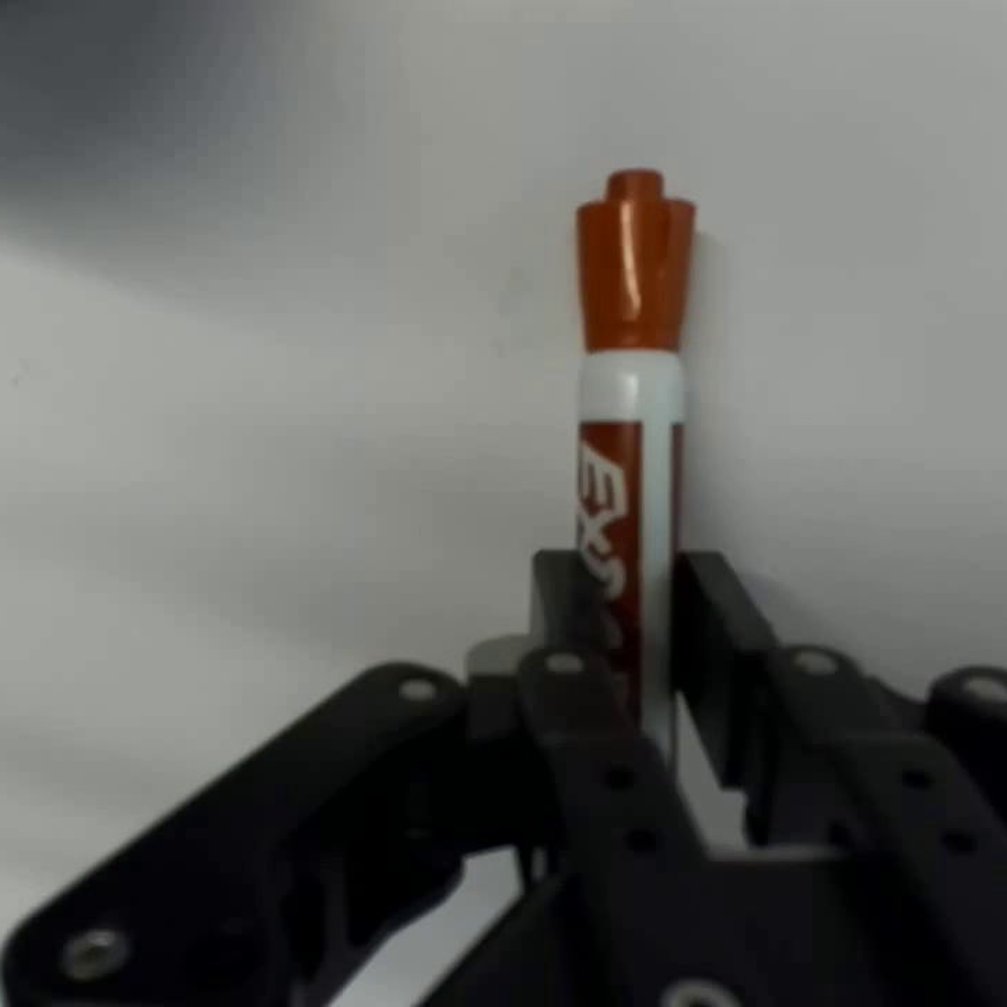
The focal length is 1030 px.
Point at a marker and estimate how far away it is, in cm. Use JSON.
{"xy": [634, 228], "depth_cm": 15.7}
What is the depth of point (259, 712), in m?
0.200
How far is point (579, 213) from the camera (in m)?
0.163
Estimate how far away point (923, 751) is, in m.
0.102
